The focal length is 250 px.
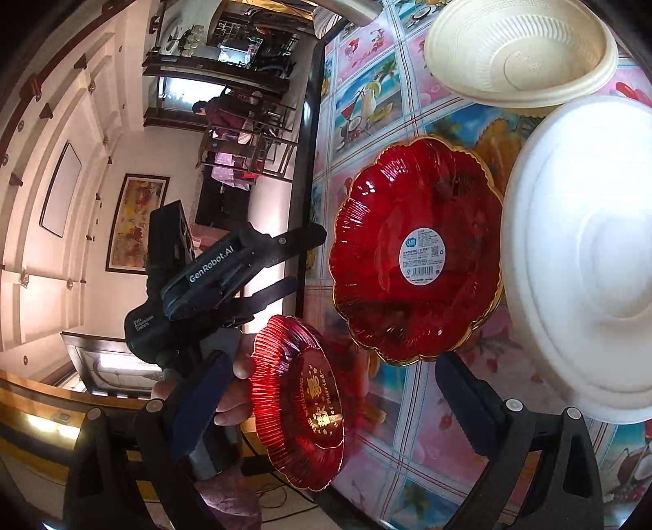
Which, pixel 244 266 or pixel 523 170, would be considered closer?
pixel 523 170

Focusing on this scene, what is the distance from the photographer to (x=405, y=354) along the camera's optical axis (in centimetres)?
16.1

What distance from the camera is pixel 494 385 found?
113mm

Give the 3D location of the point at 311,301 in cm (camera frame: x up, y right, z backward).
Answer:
(-2.5, -2.5, -29.4)

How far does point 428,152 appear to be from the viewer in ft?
0.478

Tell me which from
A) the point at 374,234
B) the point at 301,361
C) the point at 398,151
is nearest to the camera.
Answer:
the point at 398,151

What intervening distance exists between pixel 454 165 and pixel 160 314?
20.6 centimetres

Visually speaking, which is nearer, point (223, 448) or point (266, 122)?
point (223, 448)

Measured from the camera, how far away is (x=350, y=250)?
0.210 metres

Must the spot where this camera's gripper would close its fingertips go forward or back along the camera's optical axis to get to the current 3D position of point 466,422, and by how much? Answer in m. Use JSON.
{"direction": "back", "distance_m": 0.059}

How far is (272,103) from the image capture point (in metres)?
2.641

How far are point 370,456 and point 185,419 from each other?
0.188 meters

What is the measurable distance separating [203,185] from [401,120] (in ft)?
15.347

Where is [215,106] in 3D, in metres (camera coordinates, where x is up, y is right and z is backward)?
(2.005, -1.351, -2.133)

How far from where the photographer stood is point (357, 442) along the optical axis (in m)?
0.203

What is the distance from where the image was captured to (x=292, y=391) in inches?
11.80

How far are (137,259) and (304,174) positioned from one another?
15.231 feet

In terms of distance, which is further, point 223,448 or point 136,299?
point 136,299

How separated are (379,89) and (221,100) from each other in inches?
118.75

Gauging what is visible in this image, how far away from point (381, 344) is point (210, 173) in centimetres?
482.7

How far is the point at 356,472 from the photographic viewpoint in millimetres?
195

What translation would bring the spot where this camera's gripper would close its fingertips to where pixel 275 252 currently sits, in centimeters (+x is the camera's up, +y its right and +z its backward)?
(5.3, -3.6, -1.9)

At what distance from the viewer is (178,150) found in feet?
12.568

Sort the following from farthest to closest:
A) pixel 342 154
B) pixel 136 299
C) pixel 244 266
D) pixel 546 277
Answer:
pixel 136 299 → pixel 342 154 → pixel 244 266 → pixel 546 277

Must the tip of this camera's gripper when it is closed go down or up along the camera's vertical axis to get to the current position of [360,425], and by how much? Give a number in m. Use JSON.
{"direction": "down", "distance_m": 0.097}

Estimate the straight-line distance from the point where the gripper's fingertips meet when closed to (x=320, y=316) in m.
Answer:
0.148

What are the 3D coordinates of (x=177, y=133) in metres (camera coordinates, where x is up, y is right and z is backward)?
(3.032, -3.196, -3.759)
